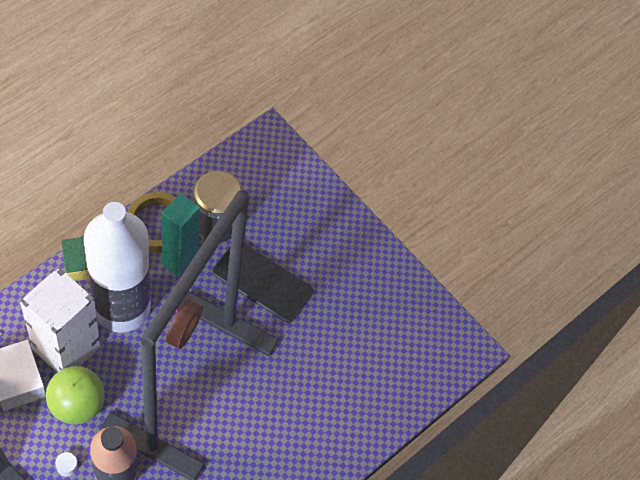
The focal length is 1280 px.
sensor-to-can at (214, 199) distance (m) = 1.95
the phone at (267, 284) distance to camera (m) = 2.01
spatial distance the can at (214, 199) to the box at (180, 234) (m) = 0.11
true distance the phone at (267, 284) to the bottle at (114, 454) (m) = 0.40
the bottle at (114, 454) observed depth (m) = 1.74
